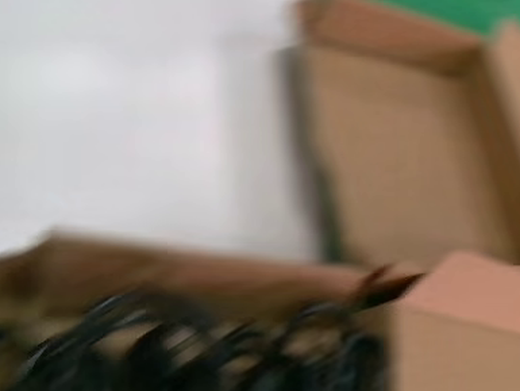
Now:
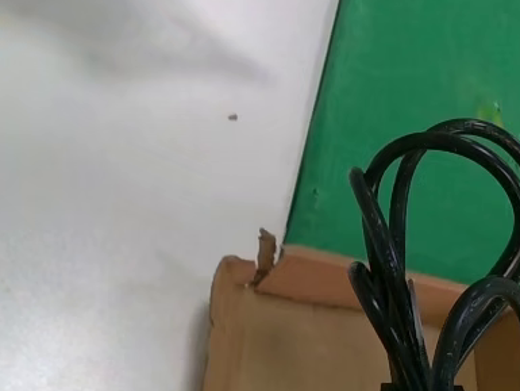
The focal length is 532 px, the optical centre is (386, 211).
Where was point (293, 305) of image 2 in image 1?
[339, 54]
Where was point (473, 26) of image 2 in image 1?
out of view
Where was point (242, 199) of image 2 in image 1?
out of view
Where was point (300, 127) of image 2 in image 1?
out of view
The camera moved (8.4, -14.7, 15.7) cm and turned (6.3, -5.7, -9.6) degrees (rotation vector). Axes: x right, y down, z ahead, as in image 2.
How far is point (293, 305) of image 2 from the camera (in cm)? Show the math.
Same point in image 1: (339, 54)
Lens distortion: small
With the camera's turn undone = (339, 54) rotated by (-6.3, 5.7, 9.6) degrees = (414, 115)
Disparity in y = 115 - 305 = -190 px
Pixels from centre = 115 - 211 = -96 px
Depth = (focal length × move down - pixels from centre × move ahead) / disparity = (532 × (-14.7) - (-96) × 15.7) / (-190) = (-7820.4 - (-1507.2)) / (-190) = -6313.2 / (-190) = 33.2 cm
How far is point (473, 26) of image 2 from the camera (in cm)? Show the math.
Same point in image 1: out of view, so can't triangulate
Depth ≈ 59.8 cm
